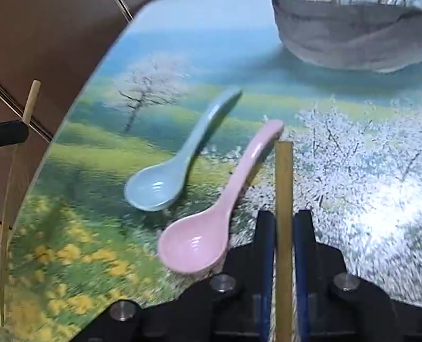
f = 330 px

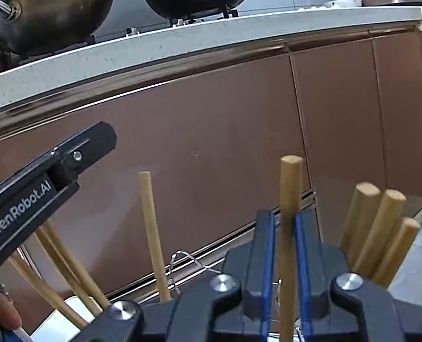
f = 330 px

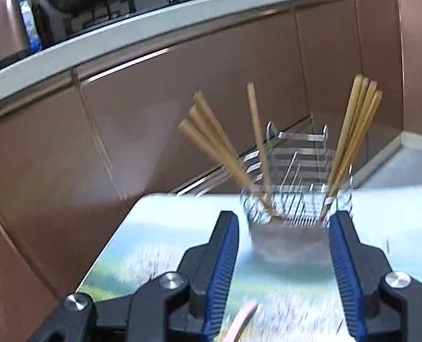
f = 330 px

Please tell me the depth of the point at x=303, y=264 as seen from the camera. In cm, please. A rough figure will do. 43 cm.
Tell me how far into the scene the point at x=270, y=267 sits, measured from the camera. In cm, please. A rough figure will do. 45 cm.
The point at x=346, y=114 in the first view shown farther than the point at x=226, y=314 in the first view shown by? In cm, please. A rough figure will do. 18 cm.
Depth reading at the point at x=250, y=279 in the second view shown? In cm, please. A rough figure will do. 8 cm.
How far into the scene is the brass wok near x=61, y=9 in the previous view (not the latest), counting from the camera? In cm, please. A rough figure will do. 55 cm.
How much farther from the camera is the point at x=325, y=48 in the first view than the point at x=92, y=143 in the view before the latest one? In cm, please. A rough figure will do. 6 cm.
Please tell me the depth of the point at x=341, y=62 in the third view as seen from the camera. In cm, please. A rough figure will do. 91 cm.
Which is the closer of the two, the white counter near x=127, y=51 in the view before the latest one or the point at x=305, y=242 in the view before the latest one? The point at x=305, y=242 in the view before the latest one.
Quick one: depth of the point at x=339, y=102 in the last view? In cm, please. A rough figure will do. 97 cm.
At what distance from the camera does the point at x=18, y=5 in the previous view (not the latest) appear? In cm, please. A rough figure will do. 49 cm.
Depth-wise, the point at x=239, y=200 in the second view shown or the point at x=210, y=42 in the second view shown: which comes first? The point at x=210, y=42 in the second view shown.
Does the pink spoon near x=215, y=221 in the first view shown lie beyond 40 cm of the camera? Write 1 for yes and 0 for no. 0
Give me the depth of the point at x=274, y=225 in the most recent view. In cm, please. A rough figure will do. 41 cm.
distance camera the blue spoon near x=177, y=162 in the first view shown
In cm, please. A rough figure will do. 29 cm.
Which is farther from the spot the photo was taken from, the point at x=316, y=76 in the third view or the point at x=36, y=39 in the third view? The point at x=316, y=76 in the third view.
